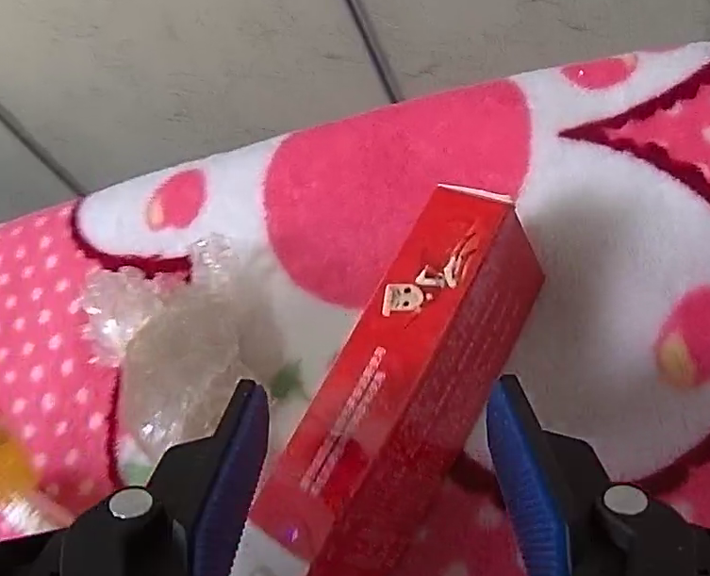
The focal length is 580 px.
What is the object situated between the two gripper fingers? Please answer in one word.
Box
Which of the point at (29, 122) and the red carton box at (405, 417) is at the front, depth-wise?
red carton box at (405, 417)
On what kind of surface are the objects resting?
A soft, patterned fabric
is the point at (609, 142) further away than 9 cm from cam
Yes
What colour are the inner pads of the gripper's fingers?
Blue
